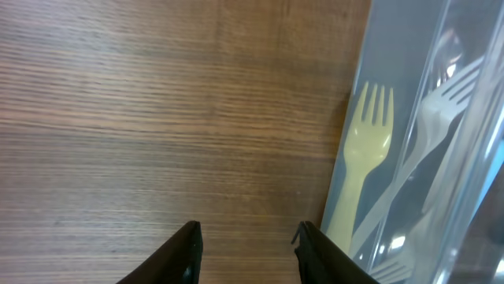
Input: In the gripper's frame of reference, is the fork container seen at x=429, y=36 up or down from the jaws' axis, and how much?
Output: 6.2 cm up
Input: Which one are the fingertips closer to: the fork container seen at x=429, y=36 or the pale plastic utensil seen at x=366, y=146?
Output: the pale plastic utensil
